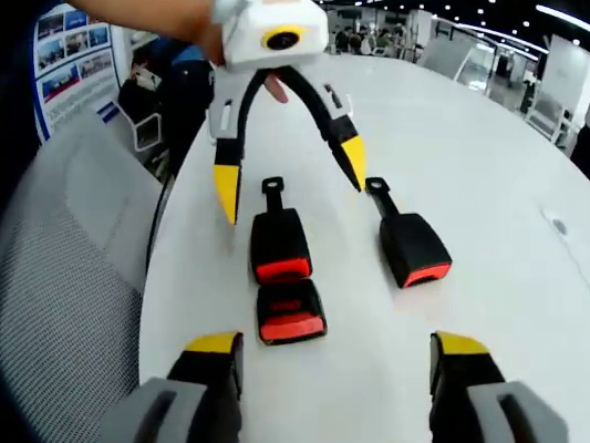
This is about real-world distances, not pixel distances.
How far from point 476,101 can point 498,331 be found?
96.2cm

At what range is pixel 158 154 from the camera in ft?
5.595

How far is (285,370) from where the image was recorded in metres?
0.151

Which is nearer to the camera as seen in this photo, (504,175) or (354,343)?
(354,343)

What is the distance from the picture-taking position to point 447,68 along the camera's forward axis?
0.974 meters

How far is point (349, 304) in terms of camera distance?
18.4cm

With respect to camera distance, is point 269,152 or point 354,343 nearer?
point 354,343

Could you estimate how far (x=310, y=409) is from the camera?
12.9cm

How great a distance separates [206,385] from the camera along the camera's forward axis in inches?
2.47

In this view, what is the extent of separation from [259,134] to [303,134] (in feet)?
0.274

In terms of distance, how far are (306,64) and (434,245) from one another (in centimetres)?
19.2

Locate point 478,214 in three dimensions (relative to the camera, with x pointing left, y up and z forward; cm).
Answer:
(-23.8, 1.3, 23.7)

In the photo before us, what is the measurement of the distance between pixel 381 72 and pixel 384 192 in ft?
2.904

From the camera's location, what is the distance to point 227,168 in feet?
0.589

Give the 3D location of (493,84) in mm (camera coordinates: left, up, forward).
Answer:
(-4155, 3147, 3043)

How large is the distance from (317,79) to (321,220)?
0.145 metres

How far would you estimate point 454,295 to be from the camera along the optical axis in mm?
173

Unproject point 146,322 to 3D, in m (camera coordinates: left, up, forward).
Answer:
(0.152, -0.096, 0.183)

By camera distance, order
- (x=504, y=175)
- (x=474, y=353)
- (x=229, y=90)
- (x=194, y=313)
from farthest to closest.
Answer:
(x=504, y=175) → (x=194, y=313) → (x=229, y=90) → (x=474, y=353)

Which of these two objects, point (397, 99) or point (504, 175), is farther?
point (397, 99)

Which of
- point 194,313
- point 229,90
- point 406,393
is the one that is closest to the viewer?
point 406,393

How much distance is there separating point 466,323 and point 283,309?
6.36 inches

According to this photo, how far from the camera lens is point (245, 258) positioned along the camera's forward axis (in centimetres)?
22.7
